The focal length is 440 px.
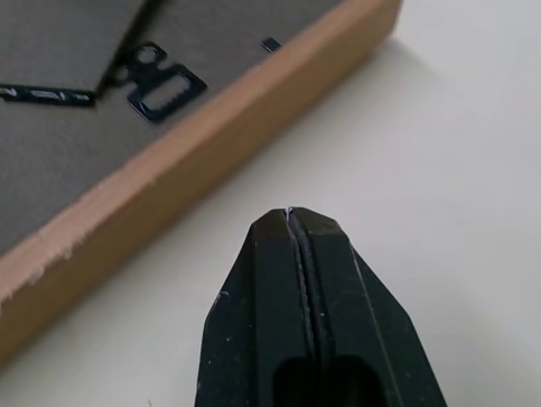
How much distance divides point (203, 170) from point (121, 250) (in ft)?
0.103

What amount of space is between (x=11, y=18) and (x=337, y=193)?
0.128 meters

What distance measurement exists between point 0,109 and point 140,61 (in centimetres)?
4.5

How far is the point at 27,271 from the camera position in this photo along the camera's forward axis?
101 mm

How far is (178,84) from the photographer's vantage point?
13.1 centimetres

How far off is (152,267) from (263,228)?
51mm

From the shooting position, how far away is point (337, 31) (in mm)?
135

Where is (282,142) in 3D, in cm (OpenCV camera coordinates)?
(0.4, -1.9, 14.1)

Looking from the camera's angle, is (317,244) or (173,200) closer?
(317,244)

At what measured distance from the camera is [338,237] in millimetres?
77

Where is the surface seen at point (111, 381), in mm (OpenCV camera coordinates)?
(-39, 44, 108)

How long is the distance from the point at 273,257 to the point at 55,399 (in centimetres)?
7.3

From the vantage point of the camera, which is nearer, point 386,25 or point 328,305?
point 328,305

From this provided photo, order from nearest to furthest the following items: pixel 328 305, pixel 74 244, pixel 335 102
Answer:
pixel 328 305
pixel 74 244
pixel 335 102

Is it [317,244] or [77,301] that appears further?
[77,301]

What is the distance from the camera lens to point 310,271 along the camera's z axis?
0.070 m

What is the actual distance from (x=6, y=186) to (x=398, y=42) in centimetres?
14.0

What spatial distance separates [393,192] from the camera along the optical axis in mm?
135

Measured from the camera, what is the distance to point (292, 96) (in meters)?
0.136

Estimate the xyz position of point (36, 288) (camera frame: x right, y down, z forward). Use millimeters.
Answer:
(-56, 20, 103)

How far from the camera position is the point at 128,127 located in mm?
125

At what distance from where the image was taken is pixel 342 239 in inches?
3.02

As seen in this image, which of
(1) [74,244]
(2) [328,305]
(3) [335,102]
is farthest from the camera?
(3) [335,102]
